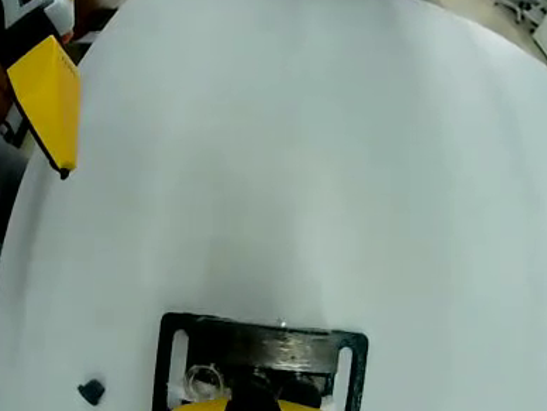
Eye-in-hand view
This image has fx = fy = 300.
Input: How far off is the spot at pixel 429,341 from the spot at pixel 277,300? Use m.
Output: That's roughly 0.118 meters.
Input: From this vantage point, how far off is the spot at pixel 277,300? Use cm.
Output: Somewhere near 18.9 centimeters.
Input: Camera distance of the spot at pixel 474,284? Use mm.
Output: That's 199 millimeters.
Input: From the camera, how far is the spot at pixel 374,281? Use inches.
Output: Roughly 7.7 inches.
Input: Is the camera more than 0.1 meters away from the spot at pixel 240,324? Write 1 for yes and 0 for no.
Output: 1
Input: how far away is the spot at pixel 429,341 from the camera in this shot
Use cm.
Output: 18.1 centimeters or so.
